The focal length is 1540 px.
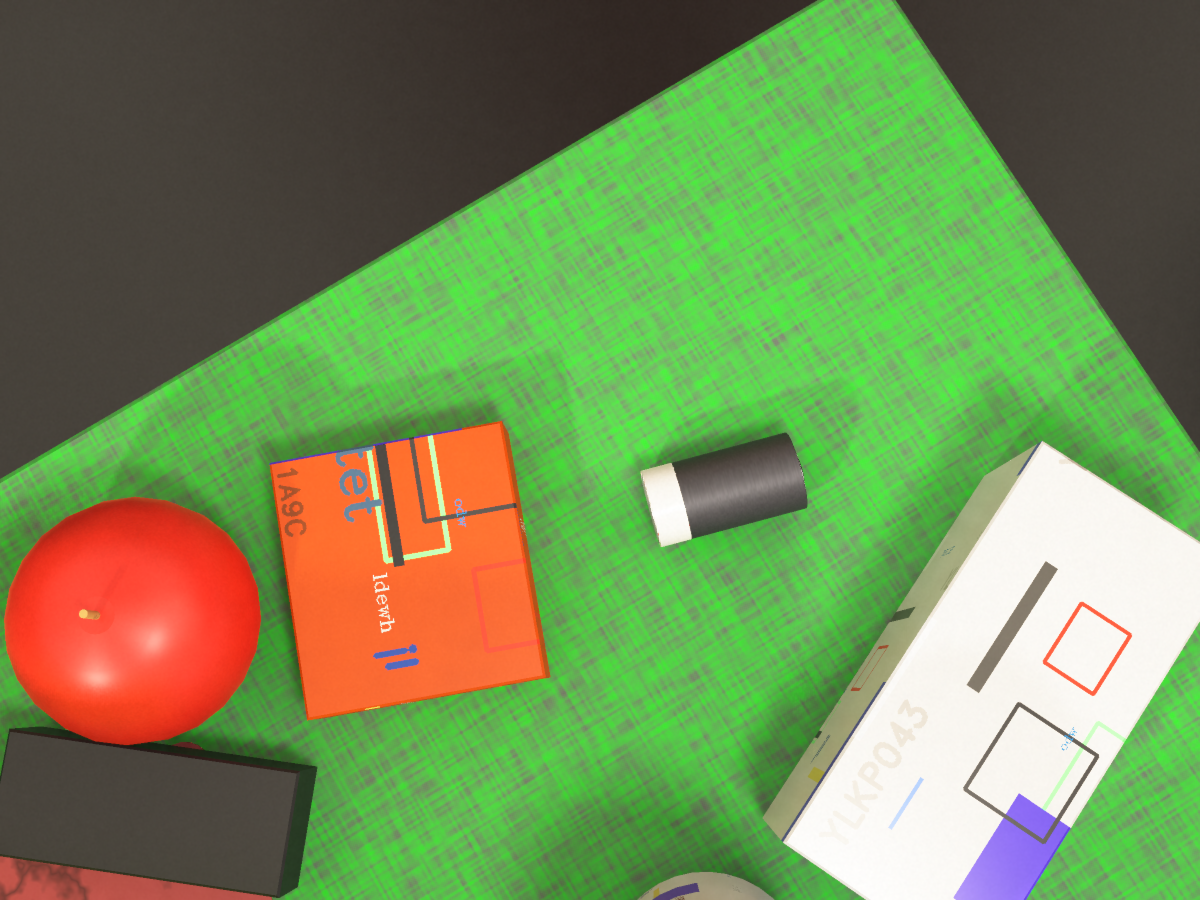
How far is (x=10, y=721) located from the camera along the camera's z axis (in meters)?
0.516

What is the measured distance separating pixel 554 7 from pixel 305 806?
42.33 inches

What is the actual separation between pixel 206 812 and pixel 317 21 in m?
1.095

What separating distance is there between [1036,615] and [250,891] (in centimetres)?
25.2

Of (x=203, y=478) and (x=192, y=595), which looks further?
(x=203, y=478)

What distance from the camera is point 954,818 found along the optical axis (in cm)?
42.6

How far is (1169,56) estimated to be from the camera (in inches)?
55.48

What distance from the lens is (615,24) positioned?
1.430m

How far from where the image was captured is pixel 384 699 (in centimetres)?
48.6

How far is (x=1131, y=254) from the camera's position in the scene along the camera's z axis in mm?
1383

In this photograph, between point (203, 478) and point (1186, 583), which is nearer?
point (1186, 583)

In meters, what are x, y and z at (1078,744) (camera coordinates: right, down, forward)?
(0.133, 0.082, 0.428)

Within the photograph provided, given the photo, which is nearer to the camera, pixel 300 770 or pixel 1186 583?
pixel 1186 583

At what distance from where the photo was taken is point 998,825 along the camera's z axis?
425mm

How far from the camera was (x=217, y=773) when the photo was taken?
1.585ft

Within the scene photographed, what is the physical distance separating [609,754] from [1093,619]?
0.164 metres

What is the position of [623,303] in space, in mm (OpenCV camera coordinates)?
(8, -50, 531)
